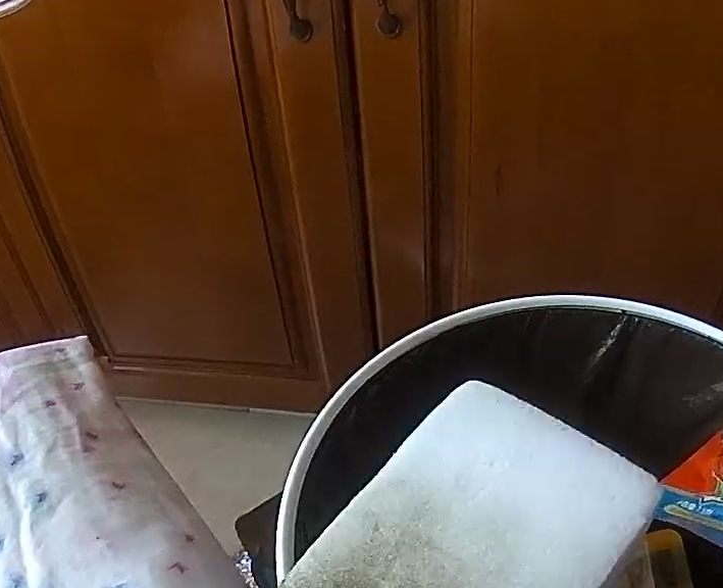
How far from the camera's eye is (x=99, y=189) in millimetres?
638

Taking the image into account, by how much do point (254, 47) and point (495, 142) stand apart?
0.722 feet

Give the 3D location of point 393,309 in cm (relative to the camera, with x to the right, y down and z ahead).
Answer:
(3.3, 1.7, 66.8)

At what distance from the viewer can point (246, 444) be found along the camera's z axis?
2.678 feet

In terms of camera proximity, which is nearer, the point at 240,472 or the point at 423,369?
the point at 423,369

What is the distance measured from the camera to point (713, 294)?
1.838 ft

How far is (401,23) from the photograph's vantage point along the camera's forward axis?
478 mm

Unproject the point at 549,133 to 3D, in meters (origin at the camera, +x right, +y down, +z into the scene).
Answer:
(0.153, -0.143, 0.511)

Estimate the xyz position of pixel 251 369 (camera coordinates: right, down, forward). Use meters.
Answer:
(-0.136, 0.090, 0.773)

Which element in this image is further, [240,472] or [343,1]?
[240,472]

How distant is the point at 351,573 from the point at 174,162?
56.2 centimetres

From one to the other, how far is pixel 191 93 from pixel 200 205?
0.411 feet

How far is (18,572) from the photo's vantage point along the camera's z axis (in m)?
0.186

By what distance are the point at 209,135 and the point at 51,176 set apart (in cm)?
20.6

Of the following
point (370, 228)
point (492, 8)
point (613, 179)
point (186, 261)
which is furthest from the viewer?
point (186, 261)

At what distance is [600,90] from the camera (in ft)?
1.557

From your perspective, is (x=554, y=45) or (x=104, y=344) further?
(x=104, y=344)

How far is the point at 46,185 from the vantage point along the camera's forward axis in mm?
644

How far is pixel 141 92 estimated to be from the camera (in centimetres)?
55.7

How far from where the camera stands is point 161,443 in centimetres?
83.7

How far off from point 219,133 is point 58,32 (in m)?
0.200

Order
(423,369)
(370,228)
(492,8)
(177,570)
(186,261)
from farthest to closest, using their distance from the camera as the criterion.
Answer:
1. (186,261)
2. (370,228)
3. (492,8)
4. (423,369)
5. (177,570)

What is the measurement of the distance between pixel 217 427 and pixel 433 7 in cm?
61.1
